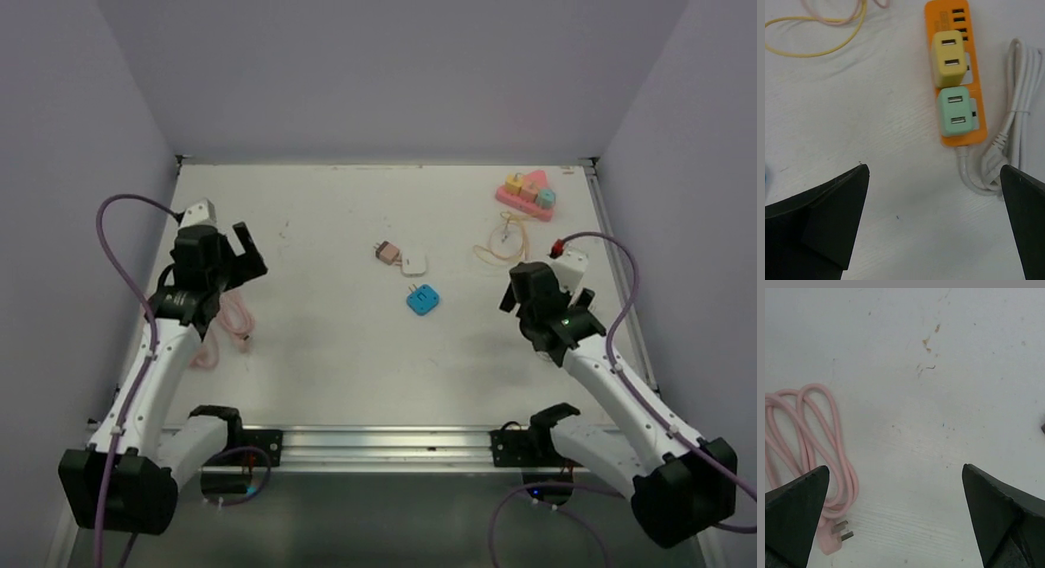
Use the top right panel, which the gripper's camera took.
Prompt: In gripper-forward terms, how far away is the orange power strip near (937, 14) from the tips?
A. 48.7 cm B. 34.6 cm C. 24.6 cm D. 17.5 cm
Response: D. 17.5 cm

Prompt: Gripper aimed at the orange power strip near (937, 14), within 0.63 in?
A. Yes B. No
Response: B. No

